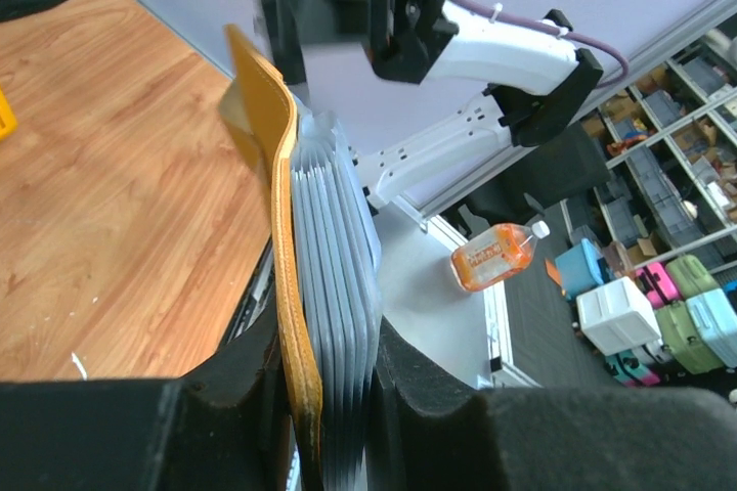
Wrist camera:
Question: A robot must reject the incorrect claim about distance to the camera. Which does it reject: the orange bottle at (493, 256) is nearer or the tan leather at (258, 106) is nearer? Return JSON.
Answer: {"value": "the orange bottle is nearer"}

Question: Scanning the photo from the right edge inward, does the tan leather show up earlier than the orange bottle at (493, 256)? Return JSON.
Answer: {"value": "no"}

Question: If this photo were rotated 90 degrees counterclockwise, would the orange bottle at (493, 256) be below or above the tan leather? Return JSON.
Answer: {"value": "above"}

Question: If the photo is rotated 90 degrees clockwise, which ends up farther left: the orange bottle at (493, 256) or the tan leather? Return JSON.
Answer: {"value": "the orange bottle"}

